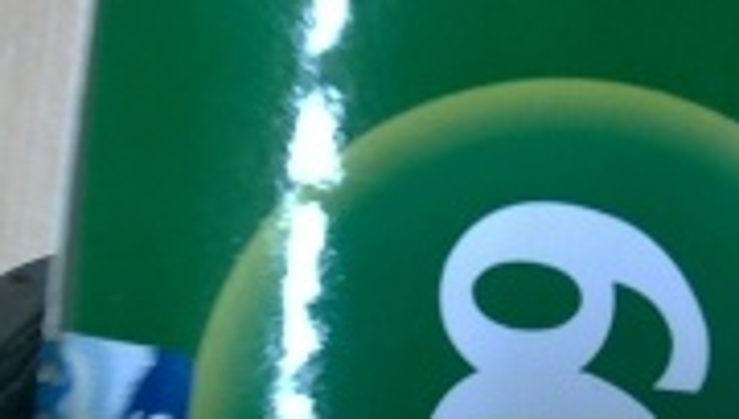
distance camera to the spot at 568,359: 6.8 cm
true distance the spot at 543,334 to the spot at 412,306: 1.0 cm
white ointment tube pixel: no white ointment tube in this image
green box pixel: 552,293
